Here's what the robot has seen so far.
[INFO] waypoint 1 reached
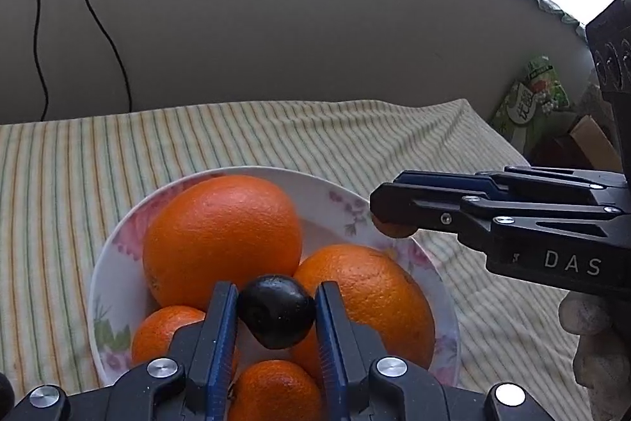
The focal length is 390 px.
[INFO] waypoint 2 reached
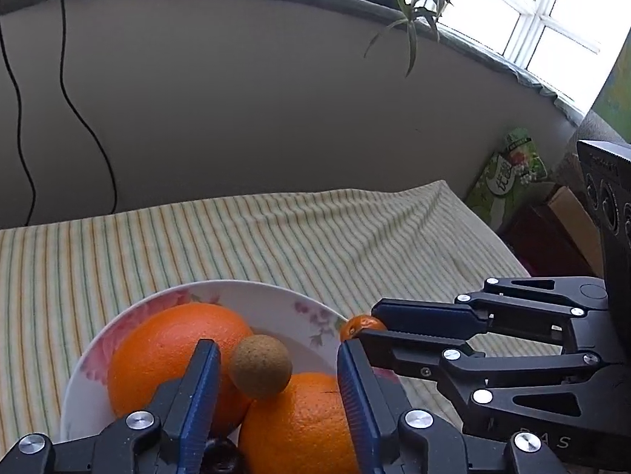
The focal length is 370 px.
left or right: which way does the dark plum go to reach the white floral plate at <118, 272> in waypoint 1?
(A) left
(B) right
(A)
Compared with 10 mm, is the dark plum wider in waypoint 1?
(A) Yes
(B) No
(A)
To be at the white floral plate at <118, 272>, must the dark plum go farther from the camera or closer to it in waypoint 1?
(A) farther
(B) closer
(A)
